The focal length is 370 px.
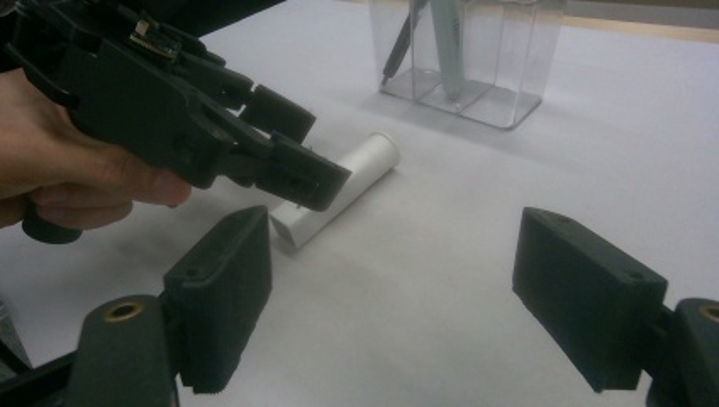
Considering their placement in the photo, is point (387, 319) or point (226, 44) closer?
point (387, 319)

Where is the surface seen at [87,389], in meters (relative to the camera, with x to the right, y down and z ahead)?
(-0.034, 0.023, 0.046)

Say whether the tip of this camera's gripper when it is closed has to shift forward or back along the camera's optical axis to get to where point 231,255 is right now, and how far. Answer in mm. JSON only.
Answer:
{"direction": "back", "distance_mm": 38}

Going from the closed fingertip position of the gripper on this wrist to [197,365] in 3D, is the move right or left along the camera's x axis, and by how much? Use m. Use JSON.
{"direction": "left", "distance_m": 0.039}

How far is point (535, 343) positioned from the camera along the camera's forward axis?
154 millimetres

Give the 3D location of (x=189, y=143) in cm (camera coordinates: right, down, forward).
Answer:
(-6.1, -2.2, 13.1)

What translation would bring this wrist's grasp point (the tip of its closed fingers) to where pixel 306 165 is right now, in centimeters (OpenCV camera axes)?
(-3.1, -2.3, 4.3)

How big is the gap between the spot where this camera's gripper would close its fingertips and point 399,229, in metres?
0.098

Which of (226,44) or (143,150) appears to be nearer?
(143,150)

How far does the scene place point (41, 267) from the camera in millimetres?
222

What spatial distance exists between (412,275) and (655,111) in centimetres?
22.5

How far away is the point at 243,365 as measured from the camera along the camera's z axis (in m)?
0.162

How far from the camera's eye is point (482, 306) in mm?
169

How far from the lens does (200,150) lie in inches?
5.18

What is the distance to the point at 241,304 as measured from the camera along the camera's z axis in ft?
0.258

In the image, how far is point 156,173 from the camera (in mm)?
158

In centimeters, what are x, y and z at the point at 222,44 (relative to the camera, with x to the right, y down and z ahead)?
(-17.4, -20.3, 47.0)

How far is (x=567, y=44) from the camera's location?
0.356 meters

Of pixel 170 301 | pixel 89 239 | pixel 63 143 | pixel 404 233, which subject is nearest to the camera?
pixel 170 301

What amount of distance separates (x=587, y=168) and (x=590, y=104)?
82 millimetres

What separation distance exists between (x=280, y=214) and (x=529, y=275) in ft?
0.450

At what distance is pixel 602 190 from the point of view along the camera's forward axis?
0.695 ft

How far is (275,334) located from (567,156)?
0.207 metres

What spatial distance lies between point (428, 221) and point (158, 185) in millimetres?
138

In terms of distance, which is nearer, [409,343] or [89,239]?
[409,343]

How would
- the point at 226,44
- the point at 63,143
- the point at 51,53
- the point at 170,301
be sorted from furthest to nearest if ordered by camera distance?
the point at 226,44
the point at 63,143
the point at 51,53
the point at 170,301

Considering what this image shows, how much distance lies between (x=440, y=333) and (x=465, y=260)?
0.140 ft
